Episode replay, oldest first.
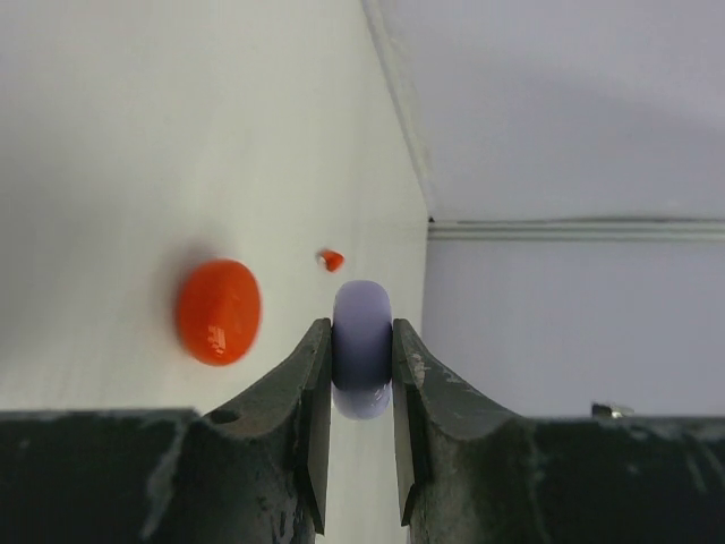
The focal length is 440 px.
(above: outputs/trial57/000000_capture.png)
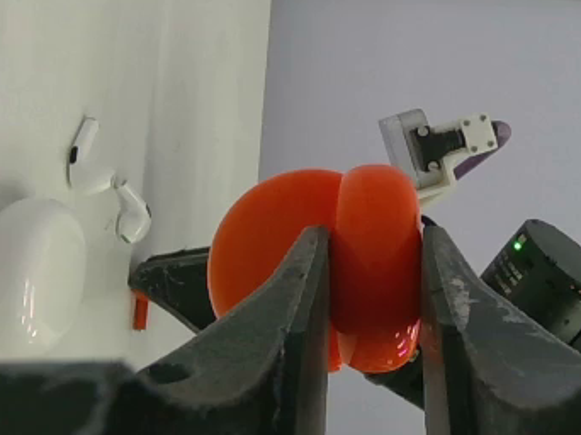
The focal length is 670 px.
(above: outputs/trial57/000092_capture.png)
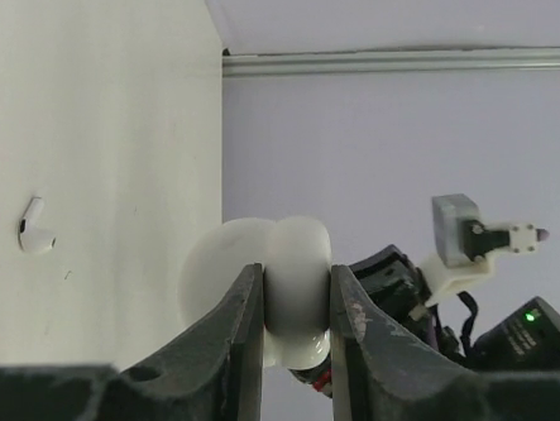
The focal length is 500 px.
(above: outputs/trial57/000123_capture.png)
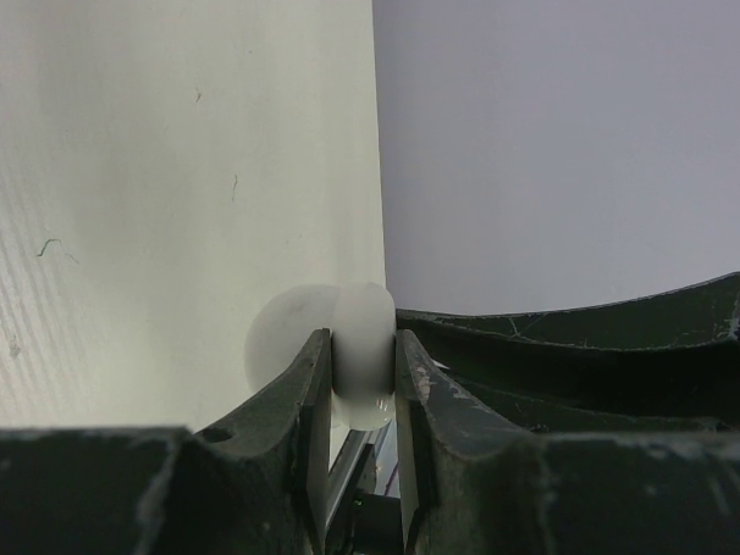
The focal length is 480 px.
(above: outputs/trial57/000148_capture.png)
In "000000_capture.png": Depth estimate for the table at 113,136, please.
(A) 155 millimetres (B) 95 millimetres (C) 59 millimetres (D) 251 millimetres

A

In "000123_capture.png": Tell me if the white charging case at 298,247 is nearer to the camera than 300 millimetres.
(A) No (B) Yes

B

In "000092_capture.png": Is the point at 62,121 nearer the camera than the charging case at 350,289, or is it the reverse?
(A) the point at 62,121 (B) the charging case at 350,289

B

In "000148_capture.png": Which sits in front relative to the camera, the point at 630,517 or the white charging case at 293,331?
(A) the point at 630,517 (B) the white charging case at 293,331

A

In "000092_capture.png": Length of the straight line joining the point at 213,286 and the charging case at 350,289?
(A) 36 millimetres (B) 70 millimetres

A

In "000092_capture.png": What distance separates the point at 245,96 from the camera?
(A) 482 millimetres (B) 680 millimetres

B

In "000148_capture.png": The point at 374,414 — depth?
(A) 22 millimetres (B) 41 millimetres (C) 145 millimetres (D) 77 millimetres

C

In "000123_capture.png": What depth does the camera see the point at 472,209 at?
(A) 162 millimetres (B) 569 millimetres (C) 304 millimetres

C

